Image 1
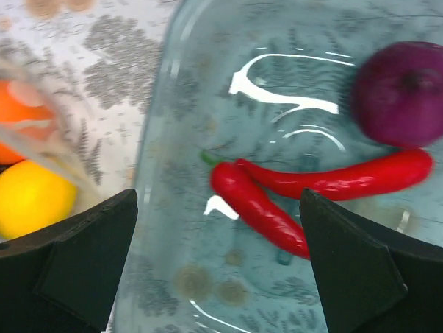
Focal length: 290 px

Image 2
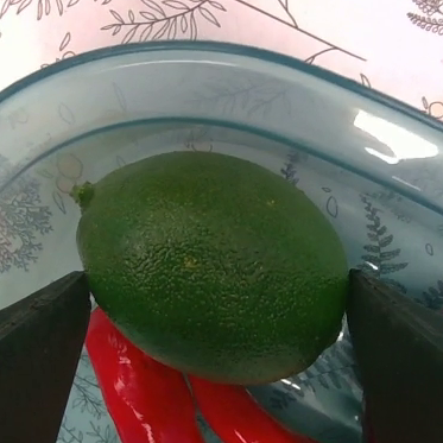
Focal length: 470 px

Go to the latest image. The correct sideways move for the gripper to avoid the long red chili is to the right.
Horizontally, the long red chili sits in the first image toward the right.
